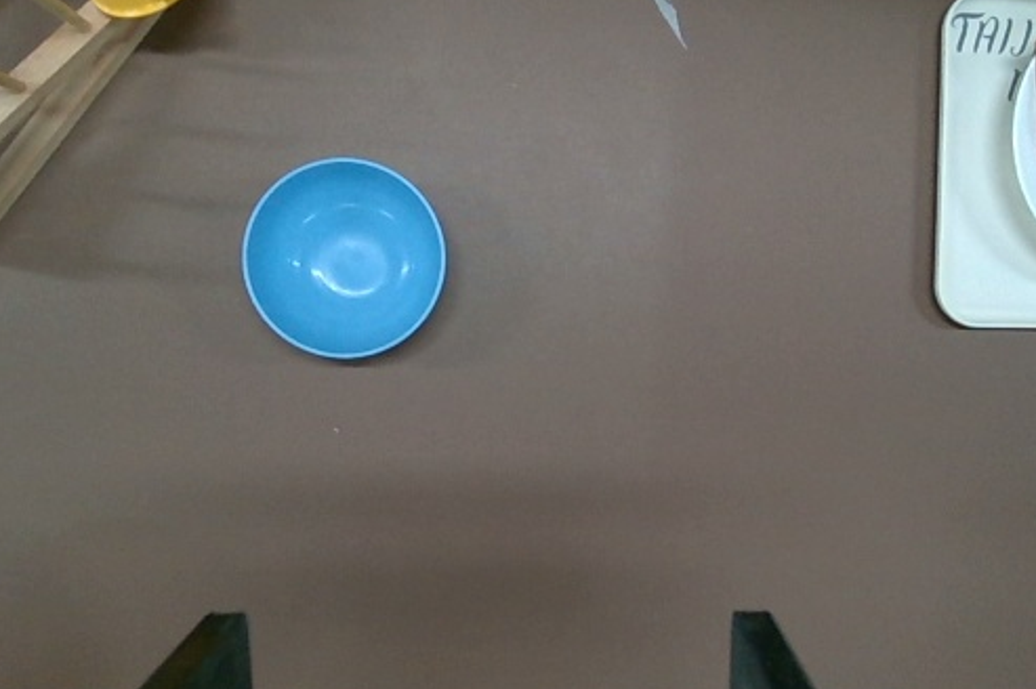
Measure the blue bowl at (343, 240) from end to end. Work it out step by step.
Real span ≈ 13.6 cm
Opposite edges: (344, 158), (344, 358)
Span in pixels = 358 - 158 = 200 px
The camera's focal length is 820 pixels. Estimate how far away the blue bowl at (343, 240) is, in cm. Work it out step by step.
Distance = focal length × real span / span in pixels = 820 × 13.6 / 200 = 55.8 cm
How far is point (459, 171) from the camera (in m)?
0.599
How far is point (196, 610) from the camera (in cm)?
59.0
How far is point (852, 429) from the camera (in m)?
0.633
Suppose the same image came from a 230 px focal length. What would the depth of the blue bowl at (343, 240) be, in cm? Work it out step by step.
Distance = focal length × real span / span in pixels = 230 × 13.6 / 200 = 15.6 cm
